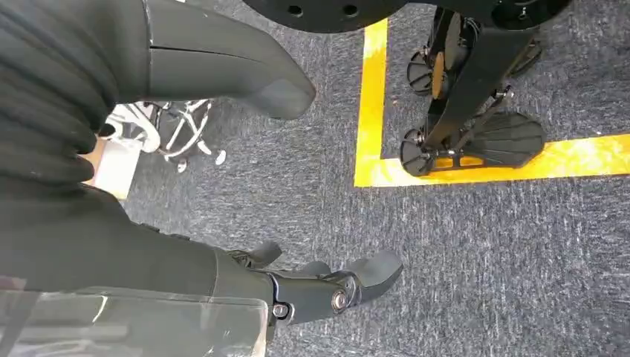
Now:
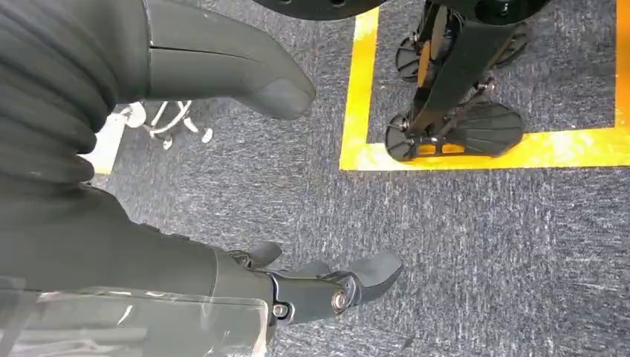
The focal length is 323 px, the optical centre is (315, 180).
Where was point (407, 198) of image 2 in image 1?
[426, 214]
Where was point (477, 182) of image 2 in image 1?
[499, 195]
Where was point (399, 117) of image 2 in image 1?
[413, 132]
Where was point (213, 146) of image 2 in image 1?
[226, 167]
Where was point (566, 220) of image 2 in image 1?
[600, 232]
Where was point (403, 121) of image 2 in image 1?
[418, 135]
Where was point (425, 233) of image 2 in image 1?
[446, 249]
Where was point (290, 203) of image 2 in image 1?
[305, 222]
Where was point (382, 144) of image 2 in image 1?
[397, 159]
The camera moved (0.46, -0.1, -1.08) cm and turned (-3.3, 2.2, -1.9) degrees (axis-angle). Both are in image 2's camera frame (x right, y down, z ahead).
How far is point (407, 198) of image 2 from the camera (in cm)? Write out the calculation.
Same point in image 1: (426, 214)
Lens distortion: small
With the camera's turn undone = (426, 214) rotated by (3.3, -2.2, 1.9) degrees = (411, 198)
Disparity in x = 411 - 407 = 4 px, too small to triangulate
Depth by eye: about 64.0 cm
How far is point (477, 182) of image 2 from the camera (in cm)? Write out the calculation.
Same point in image 1: (499, 195)
Lens distortion: small
With the camera's turn undone = (499, 195) rotated by (3.3, -2.2, 1.9) degrees = (482, 182)
Disparity in x = 482 - 477 = 5 px, too small to triangulate
Depth by eye: about 57.6 cm
